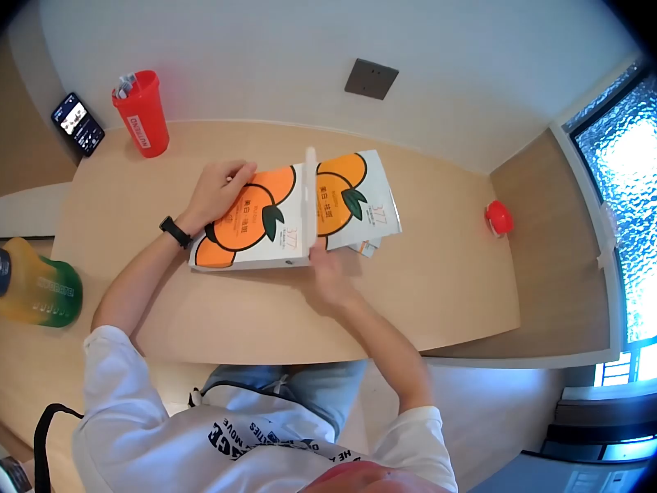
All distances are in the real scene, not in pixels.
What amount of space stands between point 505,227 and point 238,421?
823 millimetres

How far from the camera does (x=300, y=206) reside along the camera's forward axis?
0.336m

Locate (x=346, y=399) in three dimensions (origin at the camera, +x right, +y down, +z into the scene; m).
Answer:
(0.051, 0.381, 0.551)

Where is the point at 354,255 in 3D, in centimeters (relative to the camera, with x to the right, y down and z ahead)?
(4.7, 1.7, 46.6)

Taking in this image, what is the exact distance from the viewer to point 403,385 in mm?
364

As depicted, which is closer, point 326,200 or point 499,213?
point 326,200

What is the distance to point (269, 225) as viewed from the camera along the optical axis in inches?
13.44

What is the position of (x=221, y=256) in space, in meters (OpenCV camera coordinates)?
(-0.153, 0.013, 0.342)

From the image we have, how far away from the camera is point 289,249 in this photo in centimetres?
32.4

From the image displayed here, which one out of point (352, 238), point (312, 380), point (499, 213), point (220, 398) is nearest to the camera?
point (352, 238)

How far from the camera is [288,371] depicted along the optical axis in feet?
2.183

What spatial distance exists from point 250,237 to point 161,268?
148 mm

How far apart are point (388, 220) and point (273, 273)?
180 mm

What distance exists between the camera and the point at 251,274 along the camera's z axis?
361mm

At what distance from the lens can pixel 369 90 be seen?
0.444m

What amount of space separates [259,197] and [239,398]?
0.423 meters

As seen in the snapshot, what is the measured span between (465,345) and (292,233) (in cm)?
61.0

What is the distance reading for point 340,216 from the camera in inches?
12.98

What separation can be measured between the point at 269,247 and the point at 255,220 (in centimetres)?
5.0

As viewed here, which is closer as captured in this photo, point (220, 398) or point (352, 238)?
point (352, 238)

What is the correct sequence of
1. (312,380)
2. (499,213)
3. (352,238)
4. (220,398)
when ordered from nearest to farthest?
(352,238), (220,398), (312,380), (499,213)

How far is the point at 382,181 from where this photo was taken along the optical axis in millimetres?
325

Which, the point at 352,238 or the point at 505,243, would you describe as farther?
the point at 505,243
